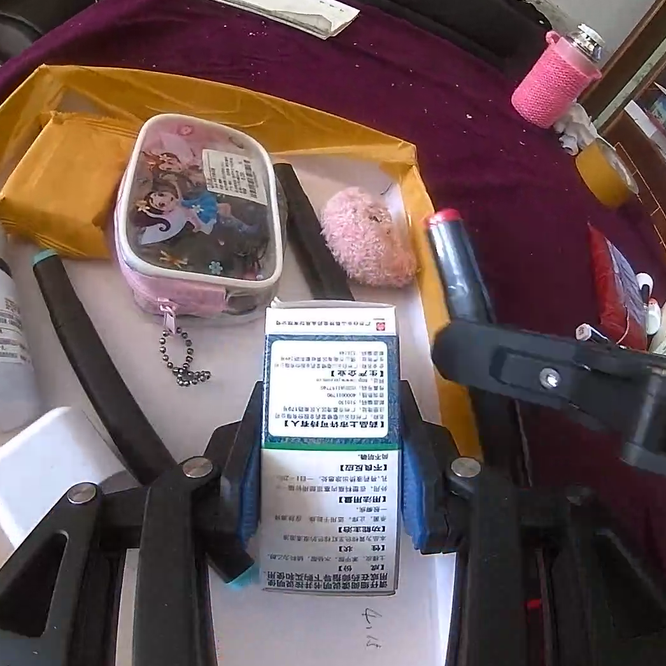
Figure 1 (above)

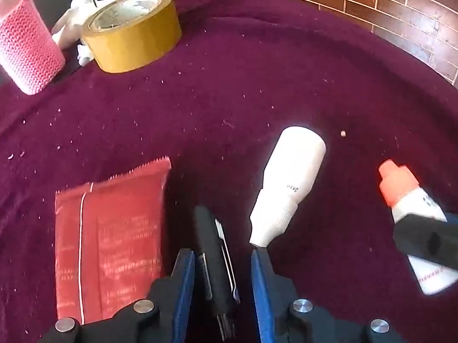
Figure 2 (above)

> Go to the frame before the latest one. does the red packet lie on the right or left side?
Right
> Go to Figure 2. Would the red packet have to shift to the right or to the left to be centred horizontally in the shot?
Right
